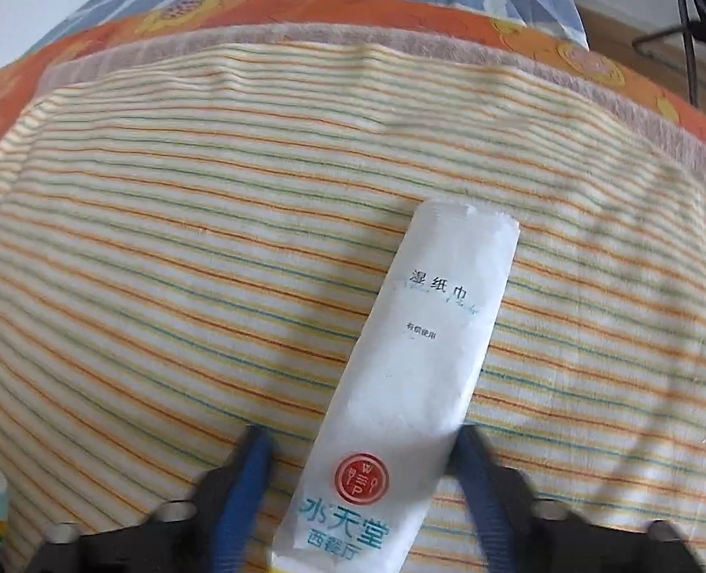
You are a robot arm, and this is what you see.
is there a wet-wipe packet here
Return a boolean.
Answer:
True
What's the depth to the surface at [96, 94] in inches?
Answer:
9.0
